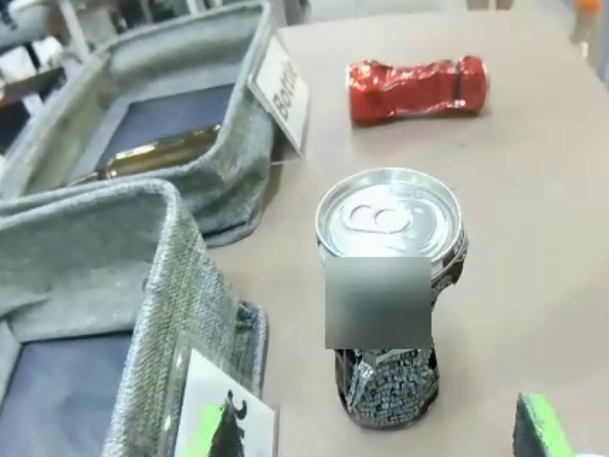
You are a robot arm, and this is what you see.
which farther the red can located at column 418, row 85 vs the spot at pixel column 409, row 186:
The red can located at column 418, row 85
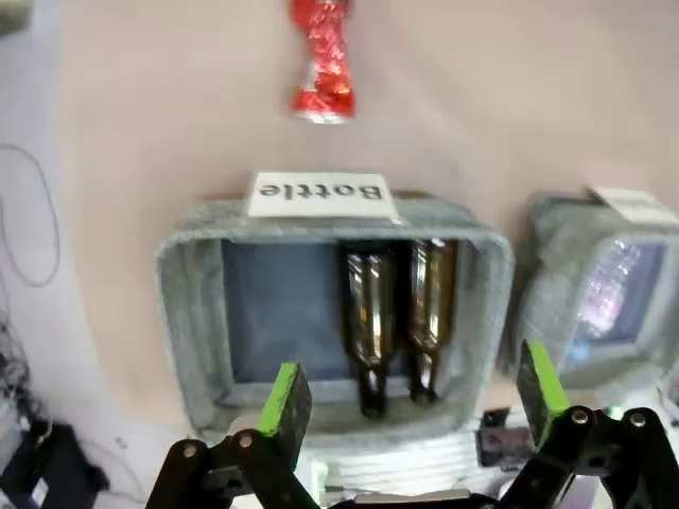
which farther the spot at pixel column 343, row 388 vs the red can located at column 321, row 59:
The spot at pixel column 343, row 388
